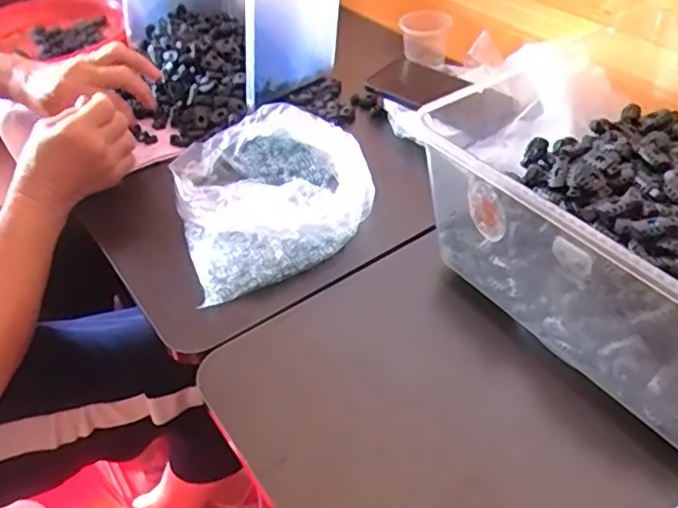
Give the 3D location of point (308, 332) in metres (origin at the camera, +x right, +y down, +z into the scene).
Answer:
(-0.024, 0.062, 0.491)

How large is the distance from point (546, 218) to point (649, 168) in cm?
9.1

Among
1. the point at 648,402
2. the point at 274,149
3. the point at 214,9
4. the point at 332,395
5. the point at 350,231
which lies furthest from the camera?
the point at 214,9

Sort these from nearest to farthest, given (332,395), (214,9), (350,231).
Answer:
(332,395)
(350,231)
(214,9)

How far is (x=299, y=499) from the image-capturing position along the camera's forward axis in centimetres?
39.5

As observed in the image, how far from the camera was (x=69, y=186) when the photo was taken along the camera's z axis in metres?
0.605

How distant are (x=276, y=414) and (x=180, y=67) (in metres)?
0.502

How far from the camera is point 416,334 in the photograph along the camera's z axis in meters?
0.500

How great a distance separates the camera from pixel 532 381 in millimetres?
476

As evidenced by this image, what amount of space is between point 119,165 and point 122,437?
308 millimetres

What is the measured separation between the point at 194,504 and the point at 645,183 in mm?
814

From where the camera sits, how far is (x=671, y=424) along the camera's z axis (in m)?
0.389

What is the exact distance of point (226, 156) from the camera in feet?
2.151

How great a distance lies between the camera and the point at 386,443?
42.8 centimetres

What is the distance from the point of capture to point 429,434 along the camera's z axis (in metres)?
0.436

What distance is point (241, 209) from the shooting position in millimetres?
554

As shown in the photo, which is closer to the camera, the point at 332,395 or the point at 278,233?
the point at 332,395

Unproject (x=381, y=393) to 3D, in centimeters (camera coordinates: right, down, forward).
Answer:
(3.1, 10.2, 45.6)

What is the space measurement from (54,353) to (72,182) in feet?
0.666

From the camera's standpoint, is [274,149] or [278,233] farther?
[274,149]

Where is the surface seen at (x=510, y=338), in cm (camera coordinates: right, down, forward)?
(13.9, 6.8, 50.4)

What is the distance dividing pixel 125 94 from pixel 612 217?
563 mm

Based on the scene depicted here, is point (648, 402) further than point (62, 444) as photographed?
No
